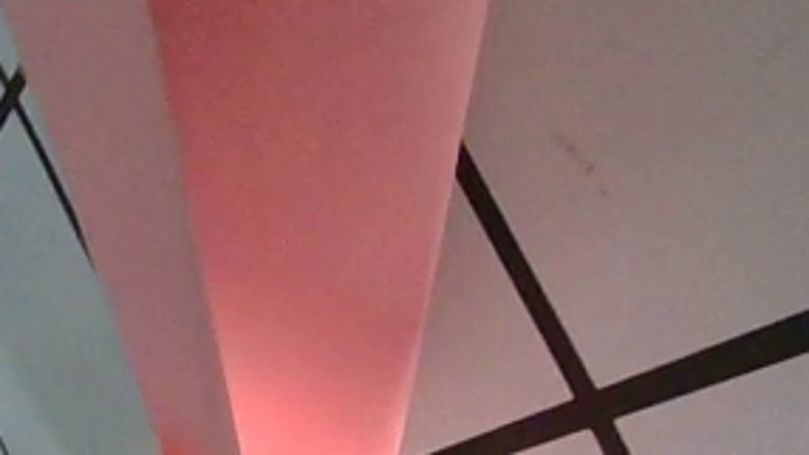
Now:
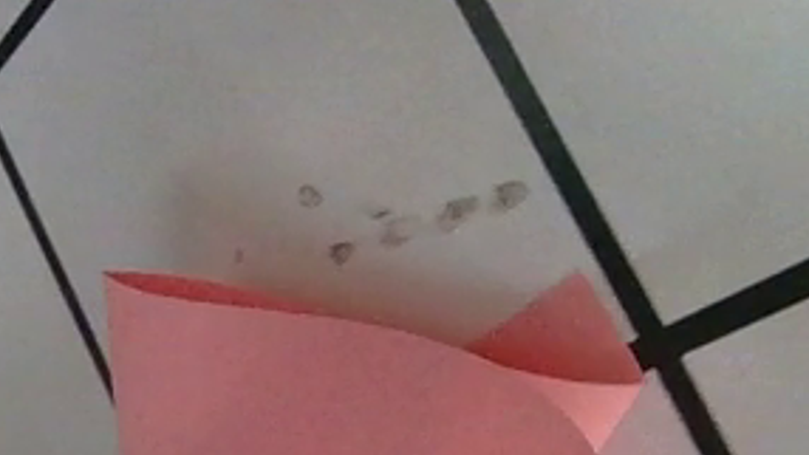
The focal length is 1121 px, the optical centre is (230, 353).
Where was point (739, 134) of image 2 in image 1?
out of view
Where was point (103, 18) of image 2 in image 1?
out of view
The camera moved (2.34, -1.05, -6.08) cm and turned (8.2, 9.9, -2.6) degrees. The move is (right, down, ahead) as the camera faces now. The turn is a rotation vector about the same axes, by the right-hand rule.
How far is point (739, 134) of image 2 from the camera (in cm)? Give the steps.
Same point in image 1: out of view, so can't triangulate
Estimated depth ~ 12.2 cm
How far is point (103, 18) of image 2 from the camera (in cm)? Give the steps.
Same point in image 1: out of view, so can't triangulate
Estimated depth ~ 18.8 cm
